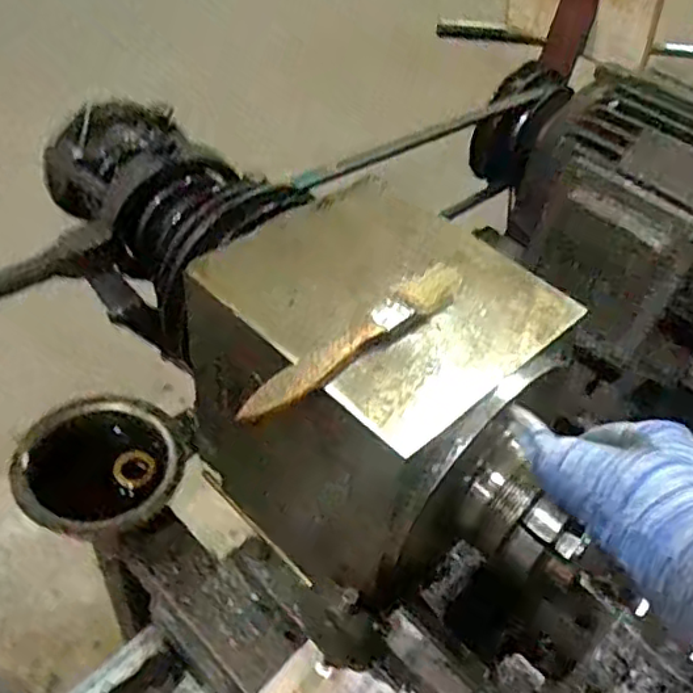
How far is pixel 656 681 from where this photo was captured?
0.373m

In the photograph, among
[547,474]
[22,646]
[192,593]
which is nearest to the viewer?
[547,474]

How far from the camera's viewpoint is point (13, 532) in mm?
1325

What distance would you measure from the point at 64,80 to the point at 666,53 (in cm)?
83.7

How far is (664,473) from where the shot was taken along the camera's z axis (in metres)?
0.283

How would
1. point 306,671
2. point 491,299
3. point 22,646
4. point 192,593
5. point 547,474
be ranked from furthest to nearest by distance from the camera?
1. point 22,646
2. point 192,593
3. point 306,671
4. point 491,299
5. point 547,474

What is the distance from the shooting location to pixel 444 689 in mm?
448

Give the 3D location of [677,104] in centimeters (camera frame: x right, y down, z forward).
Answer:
(27.4, -20.0, 61.2)

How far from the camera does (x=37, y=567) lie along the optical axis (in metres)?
1.305

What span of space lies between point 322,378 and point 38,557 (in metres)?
1.150

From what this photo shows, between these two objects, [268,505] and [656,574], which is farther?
[268,505]

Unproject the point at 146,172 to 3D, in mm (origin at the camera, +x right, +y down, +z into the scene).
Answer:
(-142, -123, 523)

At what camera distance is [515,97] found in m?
0.712

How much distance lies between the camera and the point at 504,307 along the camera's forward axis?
413 millimetres

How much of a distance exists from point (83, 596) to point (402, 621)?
3.290 feet

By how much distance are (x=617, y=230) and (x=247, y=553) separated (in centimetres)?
39.2

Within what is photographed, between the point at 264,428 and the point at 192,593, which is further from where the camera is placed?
the point at 192,593

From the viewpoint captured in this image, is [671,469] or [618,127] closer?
[671,469]

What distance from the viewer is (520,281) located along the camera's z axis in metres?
0.427

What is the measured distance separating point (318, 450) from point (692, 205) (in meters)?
0.348

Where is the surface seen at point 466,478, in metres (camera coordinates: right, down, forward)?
(0.064, 0.070, 0.392)

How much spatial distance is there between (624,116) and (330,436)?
36.6 cm

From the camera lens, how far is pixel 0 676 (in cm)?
122.9
